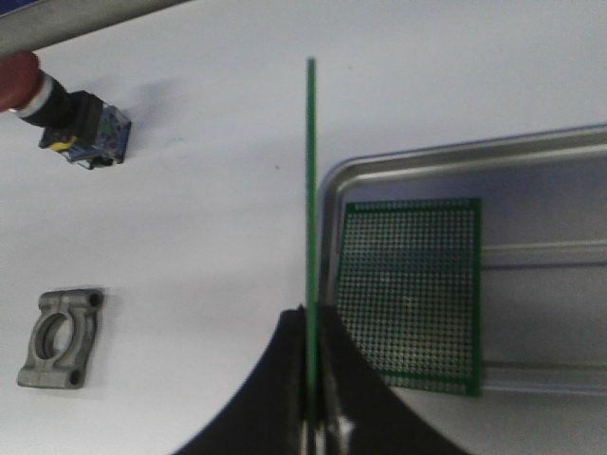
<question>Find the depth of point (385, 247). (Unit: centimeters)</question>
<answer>Approx. 20.8 cm</answer>
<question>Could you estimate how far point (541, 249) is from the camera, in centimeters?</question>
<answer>Approx. 18.3 cm</answer>
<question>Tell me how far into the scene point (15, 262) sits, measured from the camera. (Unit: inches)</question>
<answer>Approx. 12.2 in</answer>
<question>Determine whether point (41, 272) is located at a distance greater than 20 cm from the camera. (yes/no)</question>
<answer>Yes</answer>
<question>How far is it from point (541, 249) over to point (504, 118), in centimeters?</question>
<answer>Approx. 6.4 cm</answer>
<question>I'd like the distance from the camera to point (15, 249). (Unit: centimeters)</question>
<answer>Approx. 31.5 cm</answer>
